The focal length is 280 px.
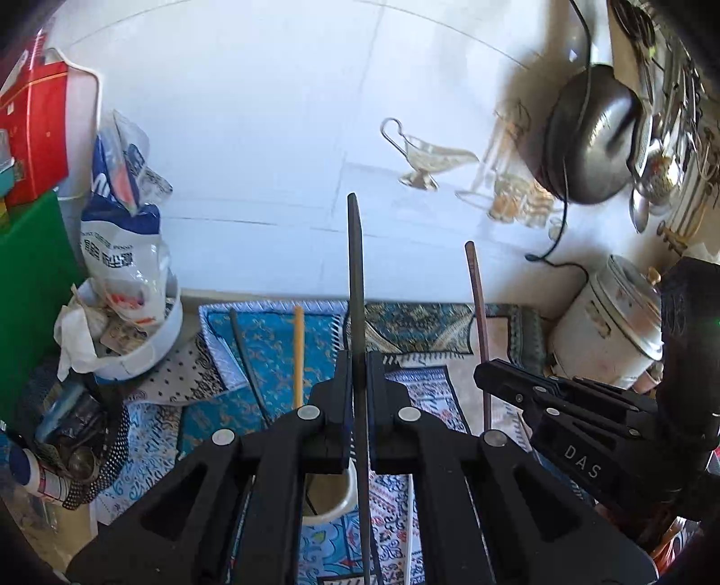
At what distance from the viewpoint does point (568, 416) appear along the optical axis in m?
0.09

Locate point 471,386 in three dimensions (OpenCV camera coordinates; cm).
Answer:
(18.6, 16.3, 42.0)

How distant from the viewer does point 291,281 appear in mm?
402

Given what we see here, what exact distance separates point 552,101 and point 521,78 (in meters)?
0.06

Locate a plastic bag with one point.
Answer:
(122, 234)

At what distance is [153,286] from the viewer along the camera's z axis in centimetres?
23.9

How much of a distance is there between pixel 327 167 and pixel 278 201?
0.07m

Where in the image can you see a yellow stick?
[298, 351]

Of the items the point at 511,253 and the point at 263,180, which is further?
the point at 511,253

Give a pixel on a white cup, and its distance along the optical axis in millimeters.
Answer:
(335, 502), 192 millimeters

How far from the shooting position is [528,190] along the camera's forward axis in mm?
338

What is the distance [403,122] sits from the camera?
26.9cm

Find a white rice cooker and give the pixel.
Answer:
[608, 324]

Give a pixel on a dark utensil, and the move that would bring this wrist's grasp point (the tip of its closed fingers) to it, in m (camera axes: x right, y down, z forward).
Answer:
[245, 360], offset (-0.164, 0.067, 0.233)

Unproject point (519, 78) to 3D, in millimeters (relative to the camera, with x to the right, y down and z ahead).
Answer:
(198, -263, 225)

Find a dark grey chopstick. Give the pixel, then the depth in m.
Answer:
(356, 279), 0.139 m

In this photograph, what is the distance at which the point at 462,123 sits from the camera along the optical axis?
0.893ft

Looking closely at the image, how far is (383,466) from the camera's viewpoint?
0.07m

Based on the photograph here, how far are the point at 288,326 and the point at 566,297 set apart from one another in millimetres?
609

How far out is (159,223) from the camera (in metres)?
0.20

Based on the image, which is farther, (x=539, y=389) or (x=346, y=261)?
(x=346, y=261)

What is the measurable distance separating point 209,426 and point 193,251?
0.24m

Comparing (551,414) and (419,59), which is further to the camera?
(419,59)
